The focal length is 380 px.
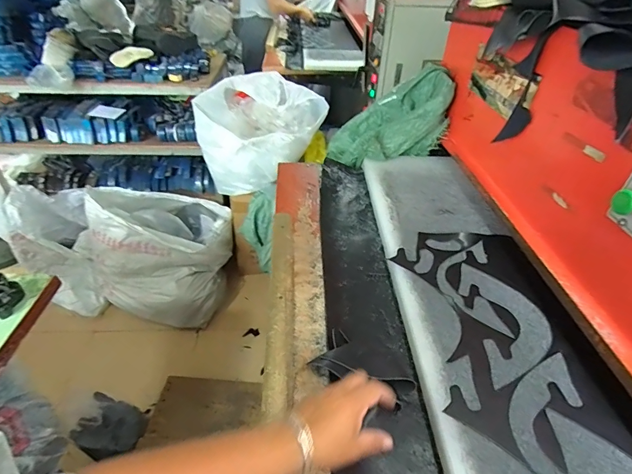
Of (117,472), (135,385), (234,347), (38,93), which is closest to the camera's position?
(117,472)

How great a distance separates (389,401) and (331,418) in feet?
0.292

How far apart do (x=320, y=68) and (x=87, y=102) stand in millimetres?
1115

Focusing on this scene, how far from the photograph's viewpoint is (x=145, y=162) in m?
2.138

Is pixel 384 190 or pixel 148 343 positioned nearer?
pixel 384 190

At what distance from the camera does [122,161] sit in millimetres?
1997

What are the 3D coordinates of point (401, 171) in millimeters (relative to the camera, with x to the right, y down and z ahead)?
(233, -177, 1030)

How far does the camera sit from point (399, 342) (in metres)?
0.643

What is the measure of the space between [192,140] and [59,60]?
610 mm

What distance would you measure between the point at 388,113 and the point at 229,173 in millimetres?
819

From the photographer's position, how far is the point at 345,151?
45.76 inches

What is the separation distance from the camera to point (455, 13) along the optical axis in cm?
97.2

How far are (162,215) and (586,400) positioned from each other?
1.732 m

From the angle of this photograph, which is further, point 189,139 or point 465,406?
point 189,139

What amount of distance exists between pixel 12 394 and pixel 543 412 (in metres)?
1.118

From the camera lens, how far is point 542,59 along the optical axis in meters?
0.672

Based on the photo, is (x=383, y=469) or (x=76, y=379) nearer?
(x=383, y=469)

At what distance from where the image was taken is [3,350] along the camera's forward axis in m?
0.883

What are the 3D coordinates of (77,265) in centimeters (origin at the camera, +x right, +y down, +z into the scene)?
(-112.0, 13.6, 177.8)

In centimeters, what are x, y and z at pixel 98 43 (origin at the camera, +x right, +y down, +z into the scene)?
(-93.3, -82.7, 162.1)

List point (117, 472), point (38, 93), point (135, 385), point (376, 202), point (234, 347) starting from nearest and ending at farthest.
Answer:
point (117, 472), point (376, 202), point (38, 93), point (135, 385), point (234, 347)

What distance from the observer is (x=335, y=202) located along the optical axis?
0.946m

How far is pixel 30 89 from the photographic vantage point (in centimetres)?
151.8
